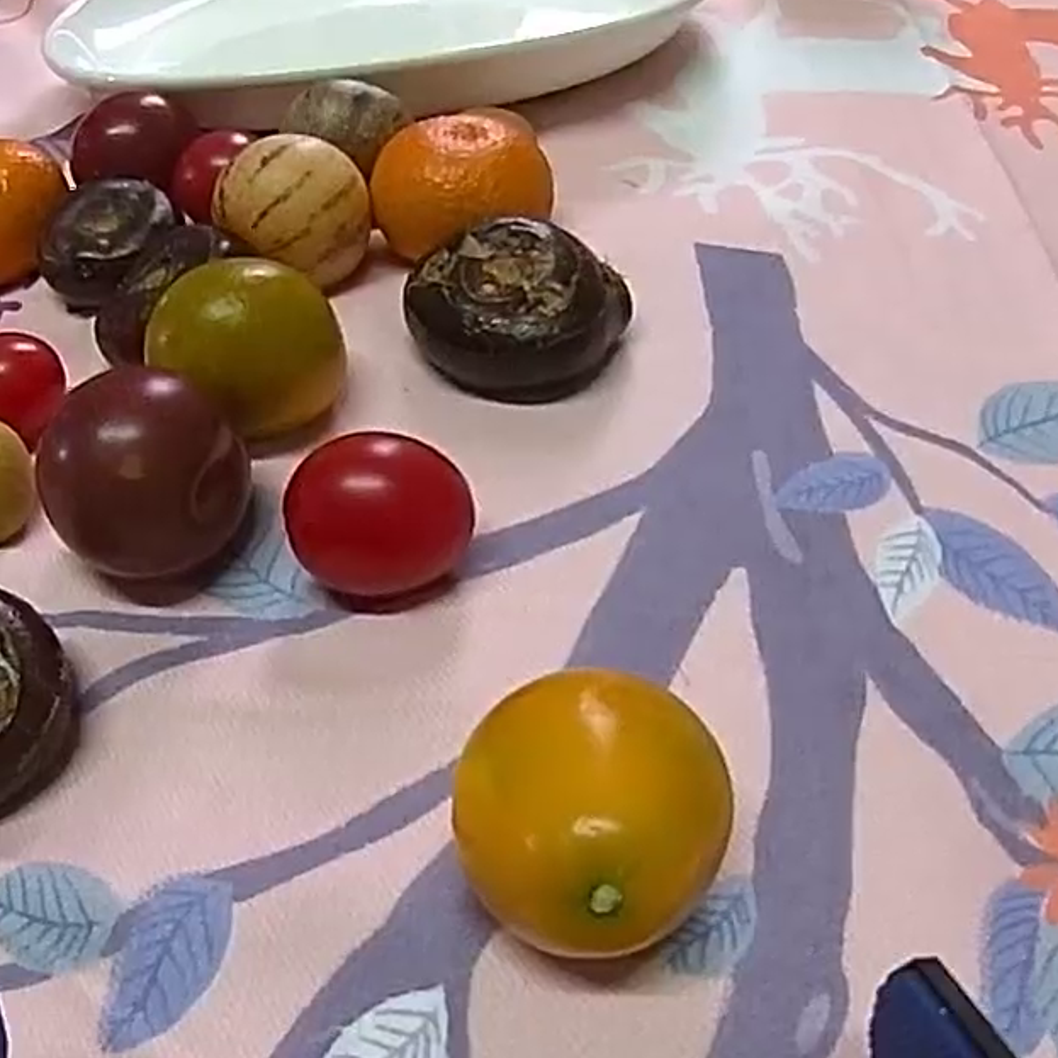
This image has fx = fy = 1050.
If the red tomato located at 374,505 started tipping sideways toward the yellow tomato located at 591,788, which side of the red tomato located at 374,505, left or right as the camera sees it, would need a brace? right
If you cut the photo vertically between the yellow tomato located at 591,788 and the red tomato located at 374,505, would the red tomato located at 374,505 be on the left-hand piece? yes
Suppose the picture is drawn on a screen starting at its top row. Which shows up first, the red tomato located at 374,505 or the yellow tomato located at 591,788? the red tomato
